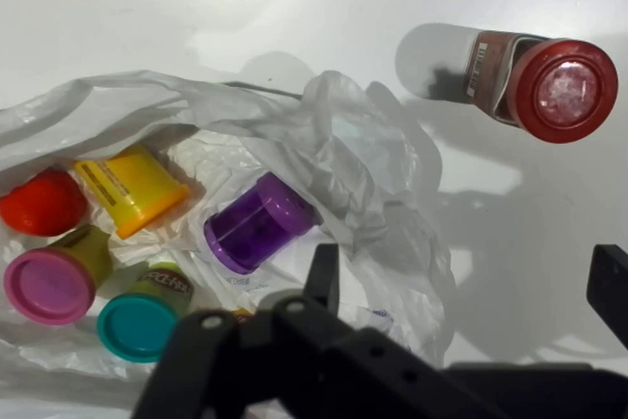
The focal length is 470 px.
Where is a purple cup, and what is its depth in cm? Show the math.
Location: (257, 222)
Edge pixels: (237, 198), (279, 250)
Apparent span = sqrt((279 - 237)**2 + (250 - 198)**2) = 67 px
Physical span ~ 4.2 cm
Depth = focal length * physical span / apparent span = 470 * 4.2 / 67 = 29.5 cm
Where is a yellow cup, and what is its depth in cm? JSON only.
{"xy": [133, 186], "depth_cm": 27.6}
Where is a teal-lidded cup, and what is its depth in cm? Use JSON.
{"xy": [138, 327], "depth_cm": 30.0}
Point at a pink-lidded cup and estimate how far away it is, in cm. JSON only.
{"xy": [50, 286], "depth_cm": 28.7}
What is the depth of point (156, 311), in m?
0.293
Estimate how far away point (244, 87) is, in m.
0.298
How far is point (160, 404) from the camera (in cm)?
8.4
